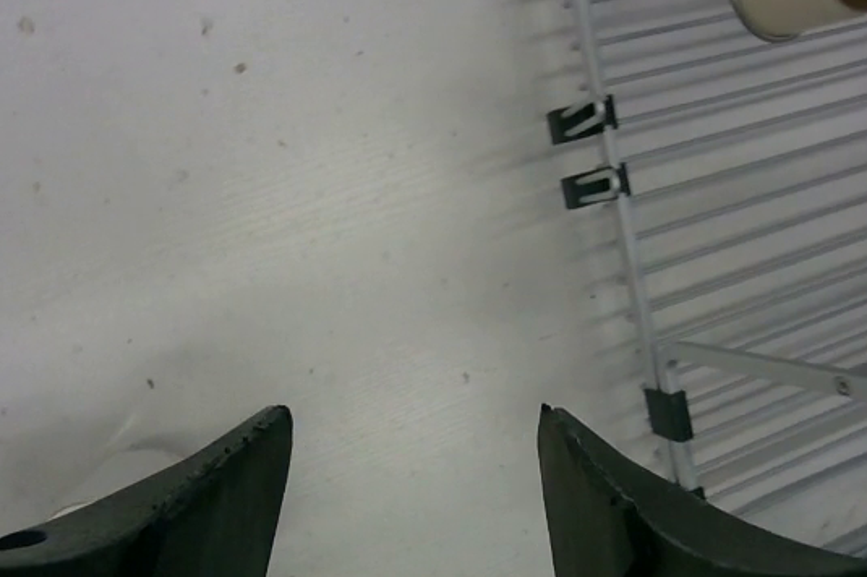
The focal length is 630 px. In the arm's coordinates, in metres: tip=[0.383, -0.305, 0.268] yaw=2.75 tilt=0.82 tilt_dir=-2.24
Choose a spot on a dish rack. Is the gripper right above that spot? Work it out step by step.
Dish rack: pixel (781, 247)
Where the gripper would land: (309, 358)
Offset right in the image ~ 0.356 m
Offset up in the image ~ 0.079 m
Image right, in the arm's axes = (cos(yaw), sin(yaw)) = (cos(2.75), sin(2.75)) = (-0.924, 0.382)
Image up, in the arm's axes = (-sin(yaw), cos(yaw)) = (-0.382, -0.924)
Move = offset right * image right + offset up * image up = 0.356 * (-0.924, 0.382) + 0.079 * (-0.382, -0.924) = (-0.359, 0.063) m
Goal = tip + move = (0.383, -0.305) + (-0.359, 0.063) = (0.024, -0.242) m
Length of the move = sqrt((-0.359)**2 + 0.063**2) = 0.364 m
Lined up (within 0.02 m)? 0.364 >= 0.02, so no
